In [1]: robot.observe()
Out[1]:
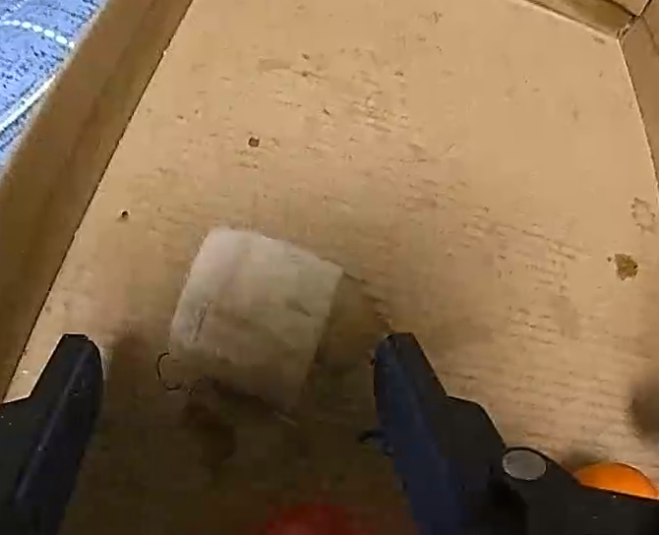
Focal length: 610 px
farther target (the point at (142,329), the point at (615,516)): the point at (142,329)
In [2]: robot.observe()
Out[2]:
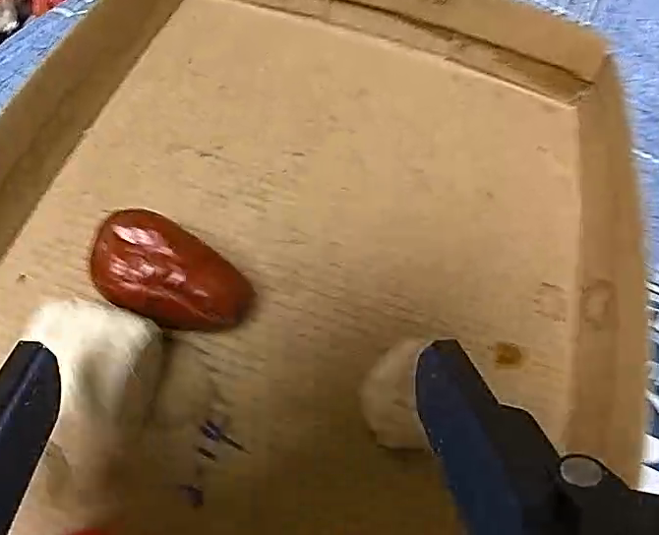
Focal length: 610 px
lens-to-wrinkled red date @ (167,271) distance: 15.7 centimetres
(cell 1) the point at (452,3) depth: 23.3 centimetres
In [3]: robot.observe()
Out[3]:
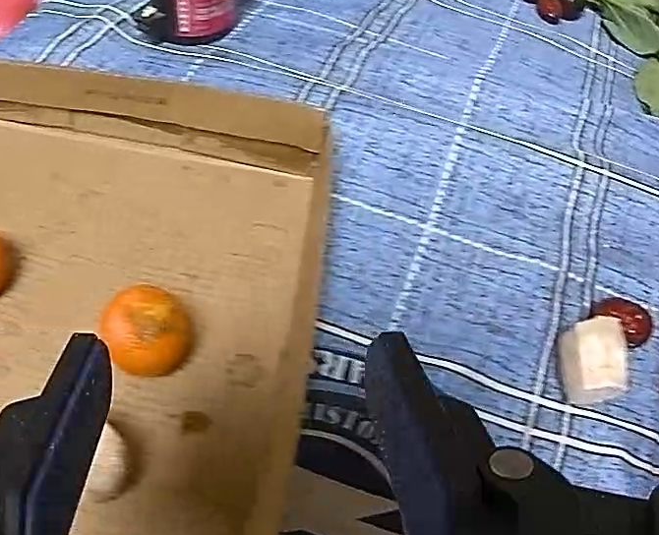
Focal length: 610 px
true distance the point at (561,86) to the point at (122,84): 27.6 centimetres
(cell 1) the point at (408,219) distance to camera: 17.3 centimetres
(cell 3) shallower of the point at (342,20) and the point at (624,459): the point at (624,459)
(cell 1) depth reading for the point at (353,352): 15.0 centimetres
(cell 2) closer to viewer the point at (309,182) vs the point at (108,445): the point at (108,445)
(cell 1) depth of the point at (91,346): 10.9 centimetres
